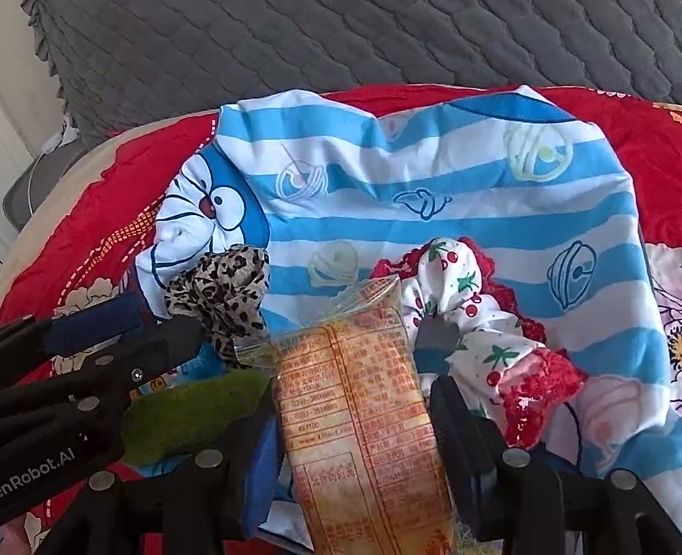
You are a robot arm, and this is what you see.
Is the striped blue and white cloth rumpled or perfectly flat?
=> Rumpled
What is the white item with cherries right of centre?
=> It is a cherry-print scrunchie with red lace trim.
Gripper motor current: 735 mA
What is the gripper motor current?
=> 735 mA
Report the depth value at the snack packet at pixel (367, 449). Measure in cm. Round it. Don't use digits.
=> Nine centimetres.
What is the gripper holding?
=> It is holding a clear plastic packet with red printing.
